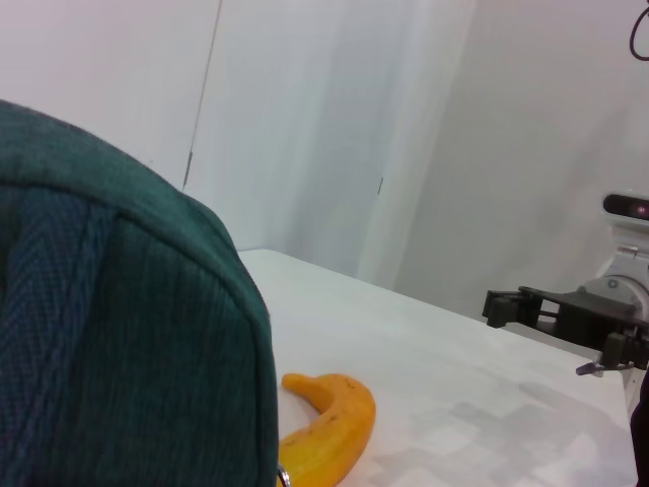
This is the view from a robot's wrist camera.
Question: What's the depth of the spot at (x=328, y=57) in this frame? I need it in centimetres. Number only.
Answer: 98.5

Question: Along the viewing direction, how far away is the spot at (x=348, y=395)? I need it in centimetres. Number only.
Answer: 46.2

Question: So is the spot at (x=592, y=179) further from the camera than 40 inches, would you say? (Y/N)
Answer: Y.

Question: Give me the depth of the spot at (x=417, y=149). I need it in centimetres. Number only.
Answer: 149.8

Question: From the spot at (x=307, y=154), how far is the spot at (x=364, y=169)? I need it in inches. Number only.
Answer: 10.0

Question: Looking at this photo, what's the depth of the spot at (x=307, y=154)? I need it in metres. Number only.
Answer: 1.038

